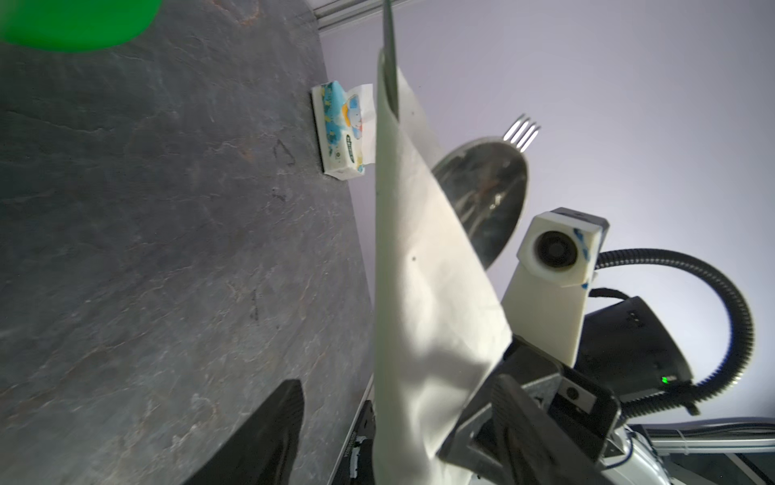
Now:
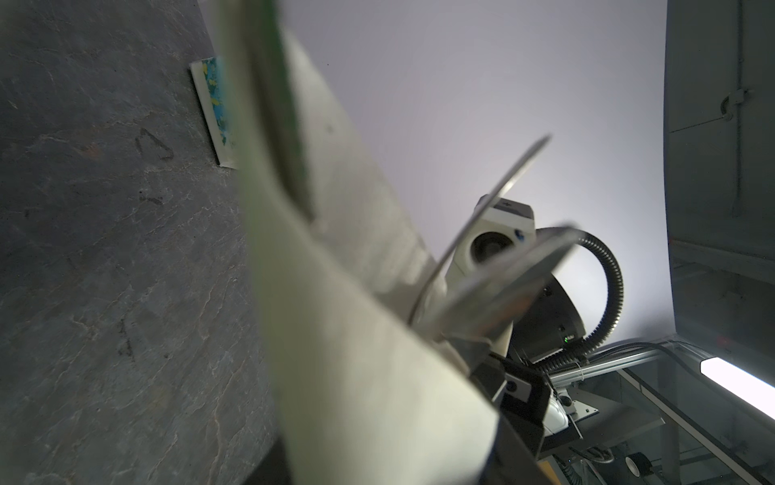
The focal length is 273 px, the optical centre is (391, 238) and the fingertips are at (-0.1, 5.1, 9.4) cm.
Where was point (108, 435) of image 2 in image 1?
[239, 380]
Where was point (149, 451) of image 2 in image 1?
[261, 403]
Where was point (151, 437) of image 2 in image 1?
[263, 392]
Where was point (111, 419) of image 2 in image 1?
[241, 368]
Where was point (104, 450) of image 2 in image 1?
[236, 391]
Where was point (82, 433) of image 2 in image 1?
[225, 373]
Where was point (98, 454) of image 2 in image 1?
[232, 394]
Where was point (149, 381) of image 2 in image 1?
[265, 344]
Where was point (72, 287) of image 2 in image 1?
[229, 257]
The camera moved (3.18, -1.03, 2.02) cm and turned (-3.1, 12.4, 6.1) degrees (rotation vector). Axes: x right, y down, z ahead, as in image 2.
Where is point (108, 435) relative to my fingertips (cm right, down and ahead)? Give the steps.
Match in image 1: (239, 380)
Lens distortion: small
Corrected for the turn = (239, 380) rotated by (3.1, -12.4, -6.1) degrees = (175, 402)
Disparity in x = 175 − 108 = 67 px
Pixels from centre = 175 − 391 = -216 px
Depth = (focal length × move right − pixels from centre × move ahead) / disparity = (273 × 3.18 − (-216) × 2.02) / 67 = (868.14 − (-436.32)) / 67 = 1304.46 / 67 = 19.5 cm
Right of the camera ≈ -20.3 cm
Down from the camera ≈ 13.2 cm
From the fingertips = (right, down, depth) − fingertips = (-20.3, 13.2, 19.5) − (-0.1, 5.1, 9.4) = (-20.2, 8.1, 10.1) cm
Between the fingers? no
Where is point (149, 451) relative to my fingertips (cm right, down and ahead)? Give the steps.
Match in image 1: (261, 403)
Lens distortion: small
Corrected for the turn = (261, 403) rotated by (3.1, -12.4, -6.1) degrees = (206, 421)
Disparity in x = 206 − 149 = 57 px
Pixels from centre = 206 − 391 = -185 px
Depth = (focal length × move right − pixels from centre × move ahead) / disparity = (273 × 3.18 − (-185) × 2.02) / 57 = (868.14 − (-373.7)) / 57 = 1241.84 / 57 = 21.8 cm
Right of the camera ≈ -19.5 cm
Down from the camera ≈ 15.9 cm
From the fingertips = (right, down, depth) − fingertips = (-19.5, 15.9, 21.8) − (-0.1, 5.1, 9.4) = (-19.4, 10.8, 12.4) cm
Between the fingers? no
